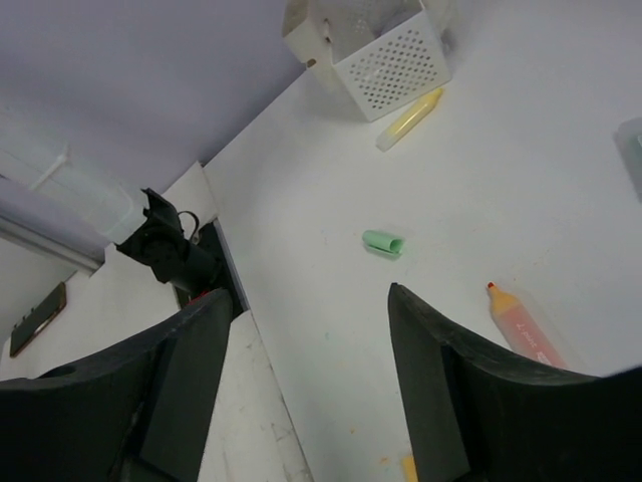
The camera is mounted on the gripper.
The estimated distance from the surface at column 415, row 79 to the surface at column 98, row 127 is 517 millimetres.
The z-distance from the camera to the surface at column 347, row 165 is 528 millimetres.
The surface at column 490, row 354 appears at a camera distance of 82 millimetres.
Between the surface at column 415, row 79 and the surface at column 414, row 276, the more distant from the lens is the surface at column 415, row 79.
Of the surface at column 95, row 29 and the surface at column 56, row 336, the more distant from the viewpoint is the surface at column 56, row 336.
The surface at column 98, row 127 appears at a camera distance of 656 millimetres.
